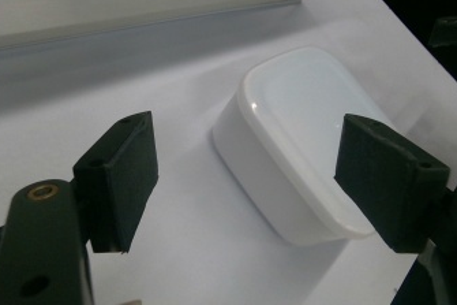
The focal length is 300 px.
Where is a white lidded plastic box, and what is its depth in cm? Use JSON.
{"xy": [300, 134], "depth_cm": 17.8}
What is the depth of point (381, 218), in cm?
8.2
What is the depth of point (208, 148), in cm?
22.2
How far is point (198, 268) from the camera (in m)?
0.18
